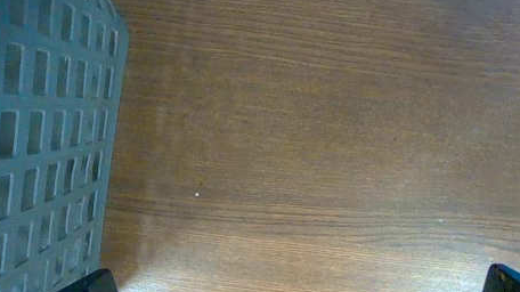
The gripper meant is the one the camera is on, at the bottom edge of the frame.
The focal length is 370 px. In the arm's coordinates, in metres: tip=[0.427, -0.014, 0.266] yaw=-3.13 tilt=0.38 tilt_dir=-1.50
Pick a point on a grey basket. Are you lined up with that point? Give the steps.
Grey basket: at (32, 30)
Spot straight below the gripper: (309, 169)
Offset right in the picture ≈ -0.162 m
Offset up in the picture ≈ 0.096 m
Picture right, in the arm's axes = (cos(yaw), sin(yaw)) = (cos(-3.13), sin(-3.13)) = (-1.000, -0.012)
Picture up, in the arm's axes = (-sin(yaw), cos(yaw)) = (0.012, -1.000)
Move = offset right * picture right + offset up * picture up = -0.162 * (-1.000, -0.012) + 0.096 * (0.012, -1.000) = (0.163, -0.094) m
Goal = tip + move = (0.427, -0.014) + (0.163, -0.094) = (0.590, -0.108) m
Distance to move = sqrt(0.163^2 + (-0.094)^2) = 0.188 m
Lined up (within 0.02 m)? 0.188 >= 0.02, so no
